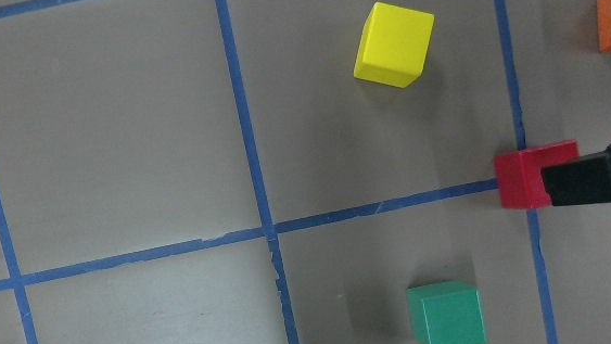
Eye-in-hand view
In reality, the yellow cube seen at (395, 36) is 0.052m wide.
